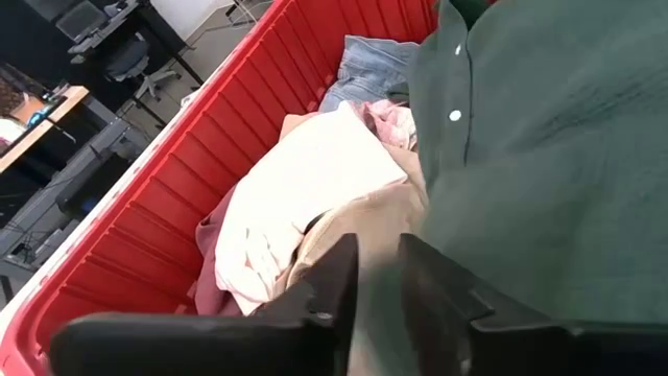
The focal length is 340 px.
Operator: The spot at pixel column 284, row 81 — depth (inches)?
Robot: approx. 19.4 inches
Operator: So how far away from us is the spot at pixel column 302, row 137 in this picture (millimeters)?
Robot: approx. 374 millimeters
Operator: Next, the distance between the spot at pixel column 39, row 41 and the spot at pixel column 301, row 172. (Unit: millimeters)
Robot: approx. 3005 millimeters
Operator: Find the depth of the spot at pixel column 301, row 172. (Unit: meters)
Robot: approx. 0.349 meters
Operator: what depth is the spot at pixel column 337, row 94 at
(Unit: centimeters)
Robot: approx. 53.8 centimeters
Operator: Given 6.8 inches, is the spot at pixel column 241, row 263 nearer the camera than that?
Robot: no
